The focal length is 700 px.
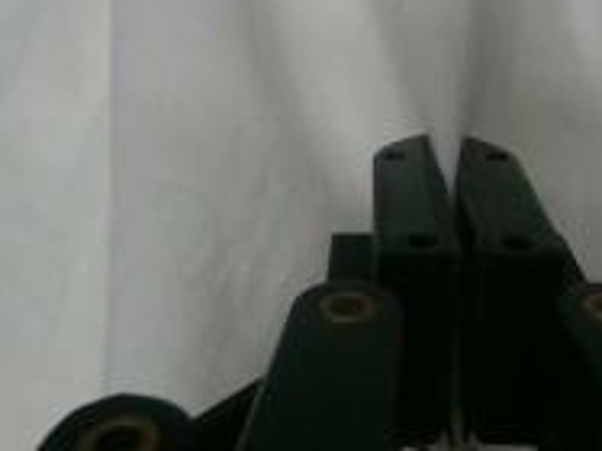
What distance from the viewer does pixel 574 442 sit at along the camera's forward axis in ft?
0.226

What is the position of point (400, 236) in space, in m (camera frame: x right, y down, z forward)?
(0.011, 0.001, 0.079)

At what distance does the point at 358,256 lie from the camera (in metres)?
0.085

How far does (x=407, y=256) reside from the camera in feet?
0.249

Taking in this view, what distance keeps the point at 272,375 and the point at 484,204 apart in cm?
3.5

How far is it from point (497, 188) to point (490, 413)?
0.090 feet

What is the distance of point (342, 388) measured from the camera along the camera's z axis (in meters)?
0.062

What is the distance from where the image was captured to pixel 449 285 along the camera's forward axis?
7.7 centimetres

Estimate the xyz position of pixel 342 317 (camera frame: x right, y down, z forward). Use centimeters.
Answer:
(0.4, 0.9, 7.2)

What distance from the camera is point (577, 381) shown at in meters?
0.066

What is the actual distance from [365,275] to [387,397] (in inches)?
0.96

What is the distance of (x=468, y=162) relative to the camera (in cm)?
9.4

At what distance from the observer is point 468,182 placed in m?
0.090

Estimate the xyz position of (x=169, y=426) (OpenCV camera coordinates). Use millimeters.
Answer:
(-11, 17, 63)

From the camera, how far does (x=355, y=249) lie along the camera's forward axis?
86mm
